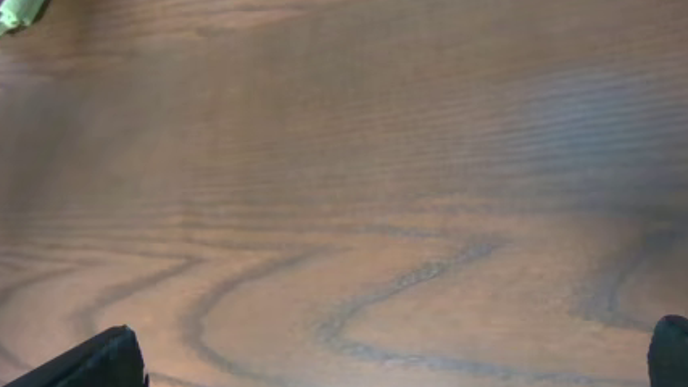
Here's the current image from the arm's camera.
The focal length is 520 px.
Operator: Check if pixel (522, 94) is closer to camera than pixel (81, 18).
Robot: yes
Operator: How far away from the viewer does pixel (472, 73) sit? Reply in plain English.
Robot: The estimated depth of pixel (472, 73) from the camera is 29.9 centimeters.
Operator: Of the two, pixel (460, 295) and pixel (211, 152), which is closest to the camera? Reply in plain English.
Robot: Between pixel (460, 295) and pixel (211, 152), the one more in the foreground is pixel (460, 295).
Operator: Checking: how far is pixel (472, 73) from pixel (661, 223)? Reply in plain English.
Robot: The real-world distance between pixel (472, 73) and pixel (661, 223) is approximately 13.0 centimeters.
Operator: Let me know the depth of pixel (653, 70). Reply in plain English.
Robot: Measured from the camera, pixel (653, 70) is 25.1 centimeters away.
